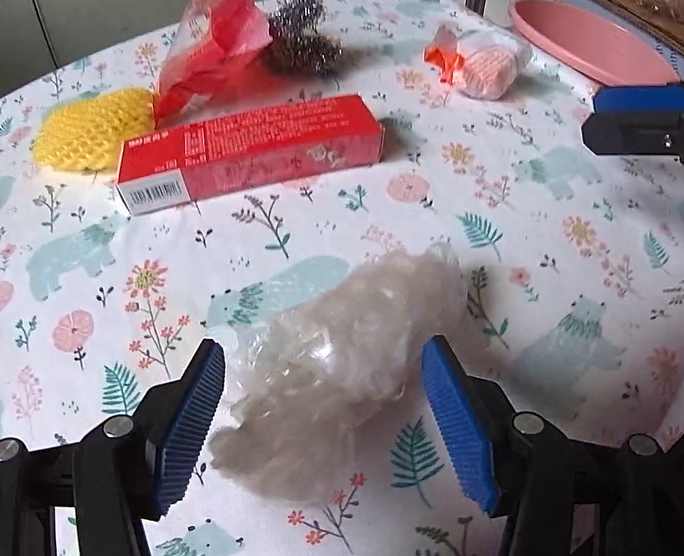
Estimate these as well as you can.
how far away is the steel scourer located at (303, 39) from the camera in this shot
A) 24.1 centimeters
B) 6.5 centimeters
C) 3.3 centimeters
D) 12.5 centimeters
A
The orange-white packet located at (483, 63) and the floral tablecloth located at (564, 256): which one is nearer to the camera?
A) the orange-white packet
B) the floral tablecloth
B
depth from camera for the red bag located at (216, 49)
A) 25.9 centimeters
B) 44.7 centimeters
A
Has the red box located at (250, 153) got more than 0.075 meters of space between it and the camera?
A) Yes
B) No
A
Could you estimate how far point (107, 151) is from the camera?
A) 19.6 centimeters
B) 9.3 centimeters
A
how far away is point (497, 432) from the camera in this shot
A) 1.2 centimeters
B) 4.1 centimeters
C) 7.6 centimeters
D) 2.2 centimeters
C
